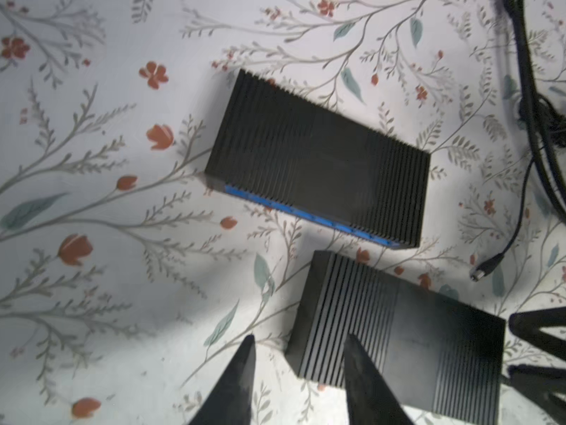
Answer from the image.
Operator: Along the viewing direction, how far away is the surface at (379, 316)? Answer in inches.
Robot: Roughly 5.6 inches from the viewpoint.
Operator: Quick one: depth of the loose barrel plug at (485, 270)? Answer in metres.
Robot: The loose barrel plug at (485, 270) sits about 0.185 metres away.
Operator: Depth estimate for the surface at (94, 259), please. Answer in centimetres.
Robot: That's 13.8 centimetres.
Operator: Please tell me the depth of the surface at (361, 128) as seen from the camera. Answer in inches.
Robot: Roughly 6.1 inches.
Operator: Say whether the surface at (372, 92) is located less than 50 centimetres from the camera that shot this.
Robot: Yes.
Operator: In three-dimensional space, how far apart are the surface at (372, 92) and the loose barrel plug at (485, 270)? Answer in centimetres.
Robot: Close to 16.6 centimetres.
